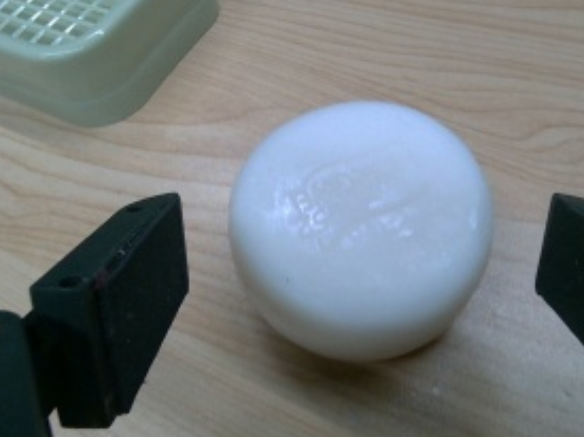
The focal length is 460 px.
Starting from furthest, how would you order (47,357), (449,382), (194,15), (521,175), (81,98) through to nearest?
(194,15) > (81,98) > (521,175) > (449,382) > (47,357)

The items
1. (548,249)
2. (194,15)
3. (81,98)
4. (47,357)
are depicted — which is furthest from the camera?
(194,15)

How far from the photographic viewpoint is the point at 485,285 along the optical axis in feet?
0.428

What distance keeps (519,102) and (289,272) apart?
0.113 meters

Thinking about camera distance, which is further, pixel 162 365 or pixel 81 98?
pixel 81 98

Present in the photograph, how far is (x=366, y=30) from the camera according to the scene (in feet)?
0.612

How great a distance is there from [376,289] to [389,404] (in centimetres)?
4.0

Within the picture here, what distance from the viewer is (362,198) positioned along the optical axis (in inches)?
4.26

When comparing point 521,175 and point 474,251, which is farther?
point 521,175

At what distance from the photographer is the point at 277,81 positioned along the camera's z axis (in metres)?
0.179

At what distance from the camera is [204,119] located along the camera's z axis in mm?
174

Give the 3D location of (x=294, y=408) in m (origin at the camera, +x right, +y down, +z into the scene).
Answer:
(0.001, 0.050, 0.122)

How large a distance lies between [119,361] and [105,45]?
0.122m

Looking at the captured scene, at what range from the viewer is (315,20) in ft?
0.634

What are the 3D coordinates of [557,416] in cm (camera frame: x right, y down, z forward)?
(6.7, 5.0, 11.2)

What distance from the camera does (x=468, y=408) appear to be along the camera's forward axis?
116 millimetres

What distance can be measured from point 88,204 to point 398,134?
109mm

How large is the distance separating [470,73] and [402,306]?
11.1 cm

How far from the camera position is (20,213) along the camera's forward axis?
164 mm

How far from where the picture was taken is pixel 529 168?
0.479 ft

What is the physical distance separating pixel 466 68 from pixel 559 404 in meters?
0.119

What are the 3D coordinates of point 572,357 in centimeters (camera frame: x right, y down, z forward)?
(7.4, 3.7, 11.8)

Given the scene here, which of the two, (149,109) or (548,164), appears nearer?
(548,164)
